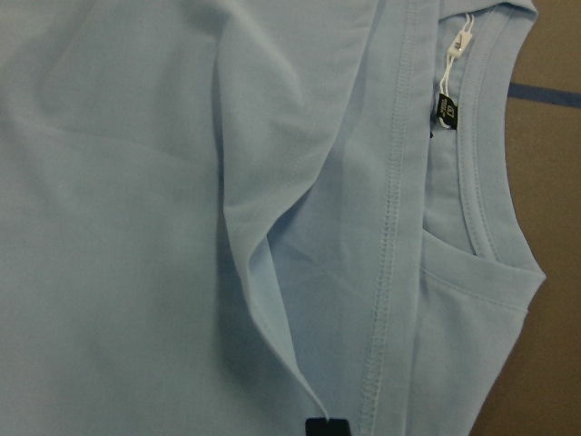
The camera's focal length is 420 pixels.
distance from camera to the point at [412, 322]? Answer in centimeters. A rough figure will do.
19 centimeters, roughly.
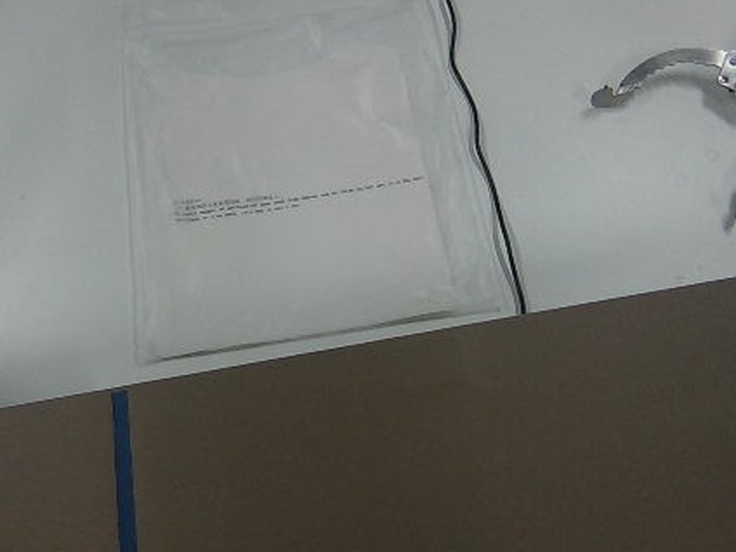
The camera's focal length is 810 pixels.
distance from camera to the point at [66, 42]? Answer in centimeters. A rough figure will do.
73 centimeters, roughly.
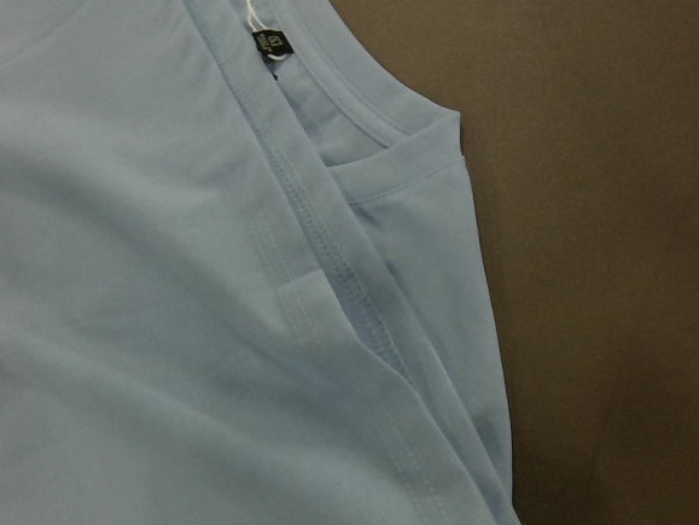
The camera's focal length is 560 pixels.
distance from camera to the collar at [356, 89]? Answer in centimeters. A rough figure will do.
24 centimeters, roughly.
